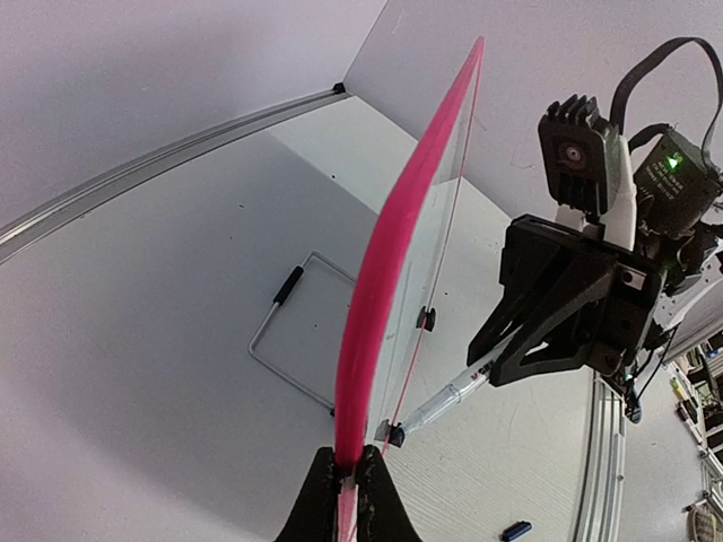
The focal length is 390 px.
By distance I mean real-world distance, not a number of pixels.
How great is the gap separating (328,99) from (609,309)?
0.711 meters

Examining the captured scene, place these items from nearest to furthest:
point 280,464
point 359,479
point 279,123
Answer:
1. point 359,479
2. point 280,464
3. point 279,123

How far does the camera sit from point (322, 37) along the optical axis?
0.619 m

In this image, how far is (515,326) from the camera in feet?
0.563

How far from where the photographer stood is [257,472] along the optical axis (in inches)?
11.14

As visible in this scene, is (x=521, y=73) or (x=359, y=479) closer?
(x=359, y=479)

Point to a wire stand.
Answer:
(289, 285)

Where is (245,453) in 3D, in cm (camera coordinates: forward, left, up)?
(28.9, 8.9, -15.9)

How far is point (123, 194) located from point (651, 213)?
49.6cm

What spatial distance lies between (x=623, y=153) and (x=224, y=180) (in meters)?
0.440

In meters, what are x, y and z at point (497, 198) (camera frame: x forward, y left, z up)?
(0.797, -0.320, 0.145)

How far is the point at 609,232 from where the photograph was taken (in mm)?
179

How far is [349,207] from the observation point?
0.547m

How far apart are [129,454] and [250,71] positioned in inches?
20.82

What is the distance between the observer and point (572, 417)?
0.490 meters

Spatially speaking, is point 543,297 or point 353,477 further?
point 543,297

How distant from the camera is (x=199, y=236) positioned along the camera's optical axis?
0.400 m

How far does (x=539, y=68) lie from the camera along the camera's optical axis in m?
0.620
